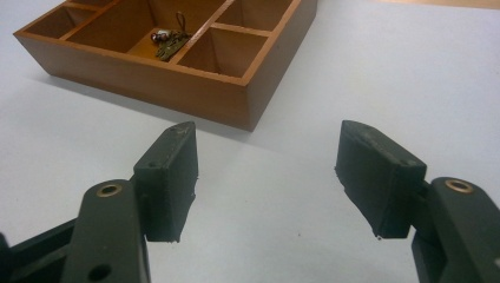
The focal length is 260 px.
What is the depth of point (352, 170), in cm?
9.3
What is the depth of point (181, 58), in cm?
20.0
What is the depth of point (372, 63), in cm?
25.2
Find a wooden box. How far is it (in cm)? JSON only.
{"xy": [77, 53], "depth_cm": 23.0}
